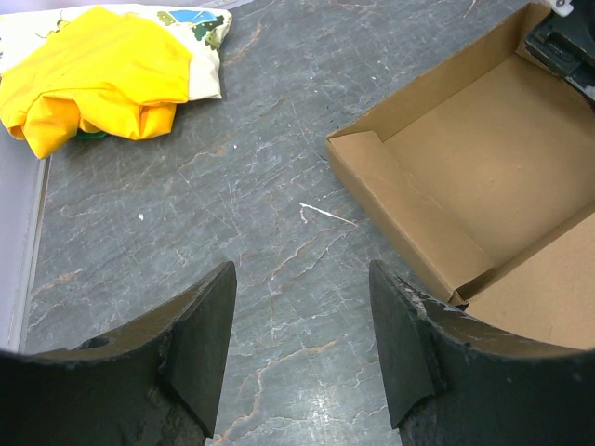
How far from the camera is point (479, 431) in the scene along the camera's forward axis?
61 millimetres

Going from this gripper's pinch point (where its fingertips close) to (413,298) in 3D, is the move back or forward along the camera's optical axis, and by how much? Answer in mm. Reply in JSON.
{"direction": "back", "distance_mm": 48}

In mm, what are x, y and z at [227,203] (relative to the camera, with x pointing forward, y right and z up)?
(420, -88, 21)

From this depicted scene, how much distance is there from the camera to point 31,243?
19.24 inches

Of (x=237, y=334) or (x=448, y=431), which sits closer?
(x=448, y=431)

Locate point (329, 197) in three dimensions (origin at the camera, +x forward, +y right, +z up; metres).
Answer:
(0.393, 0.028, 0.027)

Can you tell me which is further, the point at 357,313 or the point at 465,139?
the point at 465,139

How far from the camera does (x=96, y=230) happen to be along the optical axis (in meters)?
0.450

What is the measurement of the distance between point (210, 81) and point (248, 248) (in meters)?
0.232

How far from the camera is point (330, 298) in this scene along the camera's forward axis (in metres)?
0.350

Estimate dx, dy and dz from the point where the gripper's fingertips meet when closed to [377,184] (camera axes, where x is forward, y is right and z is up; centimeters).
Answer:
(17.3, 6.9, 5.3)

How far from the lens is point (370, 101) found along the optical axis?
16.98 inches

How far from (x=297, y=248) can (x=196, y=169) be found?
0.173m

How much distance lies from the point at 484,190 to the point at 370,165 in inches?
4.77

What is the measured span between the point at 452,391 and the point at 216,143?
1.438 feet

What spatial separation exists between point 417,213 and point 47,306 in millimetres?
429

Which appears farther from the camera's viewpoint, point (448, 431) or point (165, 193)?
point (165, 193)

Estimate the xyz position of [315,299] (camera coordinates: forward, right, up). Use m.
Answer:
(0.353, 0.012, -0.075)

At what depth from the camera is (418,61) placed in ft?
1.438

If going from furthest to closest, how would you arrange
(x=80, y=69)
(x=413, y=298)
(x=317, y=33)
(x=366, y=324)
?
(x=317, y=33) > (x=80, y=69) > (x=366, y=324) > (x=413, y=298)

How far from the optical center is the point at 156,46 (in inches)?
17.90

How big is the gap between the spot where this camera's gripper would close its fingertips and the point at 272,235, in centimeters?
24.4

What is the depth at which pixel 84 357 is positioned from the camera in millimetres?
60

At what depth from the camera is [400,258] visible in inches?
13.77

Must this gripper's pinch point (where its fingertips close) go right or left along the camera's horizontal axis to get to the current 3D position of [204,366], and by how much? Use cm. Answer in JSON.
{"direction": "left", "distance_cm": 2.5}

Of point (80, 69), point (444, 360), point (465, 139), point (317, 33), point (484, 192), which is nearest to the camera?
point (444, 360)

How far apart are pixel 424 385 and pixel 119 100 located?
45.2 centimetres
